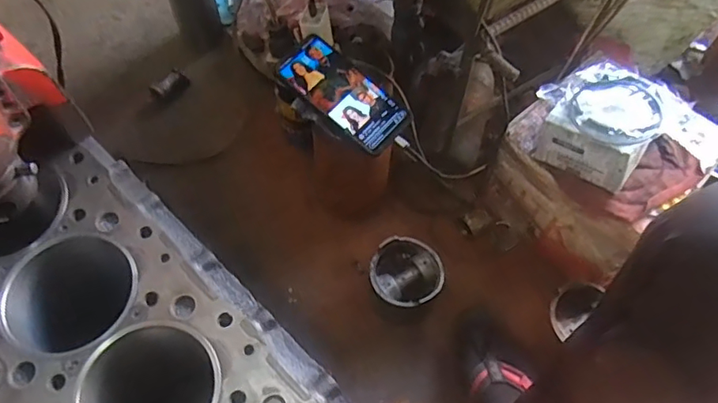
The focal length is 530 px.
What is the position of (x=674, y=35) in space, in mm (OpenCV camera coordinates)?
(551, -291, 929)

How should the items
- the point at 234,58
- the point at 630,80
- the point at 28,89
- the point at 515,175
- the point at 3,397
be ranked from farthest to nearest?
the point at 234,58
the point at 515,175
the point at 630,80
the point at 28,89
the point at 3,397

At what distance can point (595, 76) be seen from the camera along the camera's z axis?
63.5 centimetres

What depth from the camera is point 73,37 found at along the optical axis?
38.72 inches

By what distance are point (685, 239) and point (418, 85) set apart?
0.621m

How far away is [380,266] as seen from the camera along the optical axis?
733 millimetres

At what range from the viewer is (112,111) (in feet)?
2.928

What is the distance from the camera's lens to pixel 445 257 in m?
0.776

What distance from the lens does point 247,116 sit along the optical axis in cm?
88.8

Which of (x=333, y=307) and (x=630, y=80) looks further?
(x=333, y=307)

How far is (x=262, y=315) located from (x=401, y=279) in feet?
0.985

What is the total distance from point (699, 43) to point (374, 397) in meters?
0.932

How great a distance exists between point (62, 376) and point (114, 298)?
68 mm

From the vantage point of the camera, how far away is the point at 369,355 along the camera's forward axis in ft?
2.337

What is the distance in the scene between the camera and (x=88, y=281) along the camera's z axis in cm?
43.7

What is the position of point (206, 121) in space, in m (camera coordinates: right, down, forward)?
(-0.255, -0.134, 0.889)

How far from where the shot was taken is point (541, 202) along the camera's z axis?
2.312 feet

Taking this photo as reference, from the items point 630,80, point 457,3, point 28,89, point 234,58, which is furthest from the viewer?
point 234,58

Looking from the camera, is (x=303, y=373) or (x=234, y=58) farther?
(x=234, y=58)

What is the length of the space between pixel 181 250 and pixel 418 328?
1.268ft

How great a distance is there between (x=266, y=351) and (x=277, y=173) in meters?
0.471

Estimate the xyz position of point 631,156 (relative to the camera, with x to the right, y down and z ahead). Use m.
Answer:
(0.299, -0.050, 0.583)

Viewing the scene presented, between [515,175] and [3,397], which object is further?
[515,175]
